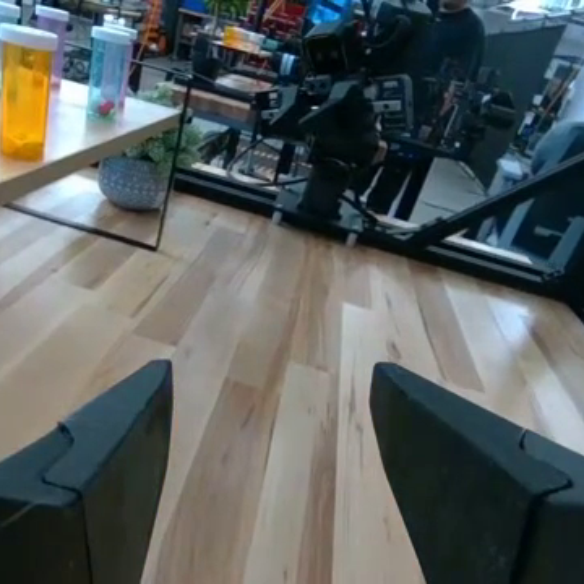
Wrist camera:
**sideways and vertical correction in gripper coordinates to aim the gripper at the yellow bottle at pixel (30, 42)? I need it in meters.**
left 0.11; up 0.08

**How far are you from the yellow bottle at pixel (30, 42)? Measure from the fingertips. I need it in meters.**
0.23

